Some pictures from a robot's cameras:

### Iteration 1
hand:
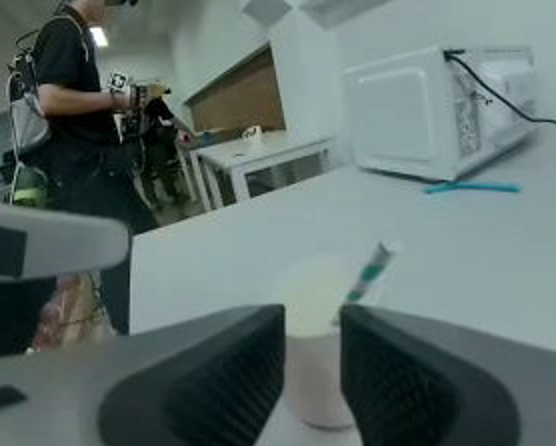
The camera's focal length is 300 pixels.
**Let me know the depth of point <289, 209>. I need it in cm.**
59.7

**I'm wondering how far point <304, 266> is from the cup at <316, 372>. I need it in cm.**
7.5

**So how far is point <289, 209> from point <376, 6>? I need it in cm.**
113.2

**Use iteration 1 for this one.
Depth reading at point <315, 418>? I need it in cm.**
19.0

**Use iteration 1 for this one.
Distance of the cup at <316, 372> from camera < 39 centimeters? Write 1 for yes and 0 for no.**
1


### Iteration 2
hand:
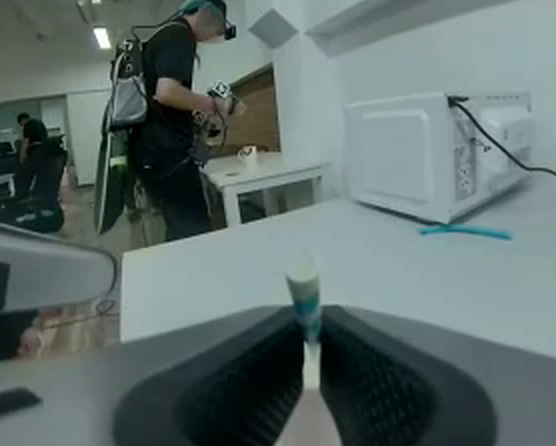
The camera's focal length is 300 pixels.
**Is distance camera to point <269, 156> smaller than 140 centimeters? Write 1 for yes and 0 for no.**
0

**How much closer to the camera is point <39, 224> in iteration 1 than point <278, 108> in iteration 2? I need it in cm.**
176.4

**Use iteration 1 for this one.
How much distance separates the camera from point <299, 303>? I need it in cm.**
18.3

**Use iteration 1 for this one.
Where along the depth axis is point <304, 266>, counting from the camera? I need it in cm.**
22.2

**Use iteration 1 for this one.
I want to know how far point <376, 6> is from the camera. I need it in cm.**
108.5

